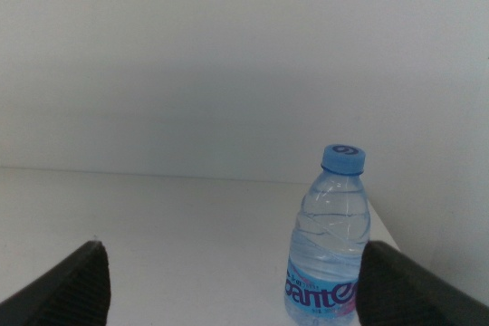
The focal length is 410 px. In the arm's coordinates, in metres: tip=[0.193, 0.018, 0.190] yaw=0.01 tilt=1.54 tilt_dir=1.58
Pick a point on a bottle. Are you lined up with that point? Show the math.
Bottle: at (328, 244)
Spot straight below the gripper: below the image
Gap right in the image: about 0.094 m
Gap up in the image: about 0.183 m
Image right, in the arm's axes = (cos(yaw), sin(yaw)) = (cos(0.01), sin(0.01)) = (1.000, 0.010)
Image up, in the arm's axes = (-sin(yaw), cos(yaw)) = (-0.010, 1.000)
Move = gap right * image right + gap up * image up = 0.094 * (1.000, 0.010) + 0.183 * (-0.010, 1.000) = (0.092, 0.184) m
Goal = tip + move = (0.193, 0.018) + (0.092, 0.184) = (0.285, 0.202) m
Distance to move = sqrt(0.092^2 + 0.184^2) = 0.206 m
Lined up (within 0.02 m)? 0.206 >= 0.02, so no
